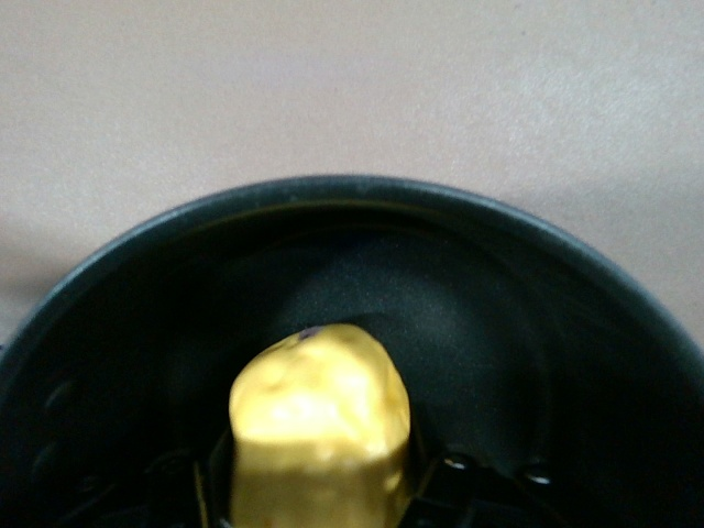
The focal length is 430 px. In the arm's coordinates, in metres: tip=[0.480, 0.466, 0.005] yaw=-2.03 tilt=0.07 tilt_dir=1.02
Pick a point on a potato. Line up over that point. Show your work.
Potato: at (319, 424)
Spot straight below the gripper: (326, 420)
Offset right in the image ≈ 0.003 m
Offset up in the image ≈ 0.021 m
Image right, in the arm's axes = (cos(yaw), sin(yaw)) = (cos(-2.03), sin(-2.03)) = (-0.443, -0.896)
Image up, in the arm's axes = (-sin(yaw), cos(yaw)) = (0.896, -0.443)
Move = offset right × image right + offset up × image up = 0.003 × (-0.443, -0.896) + 0.021 × (0.896, -0.443) = (0.017, -0.012) m
Goal = tip + move = (0.480, 0.466) + (0.017, -0.012) = (0.497, 0.454) m
Distance to move = √(0.017² + (-0.012)²) = 0.021 m
Already lined up (within 0.02 m)? 0.021 ≥ 0.02, so no
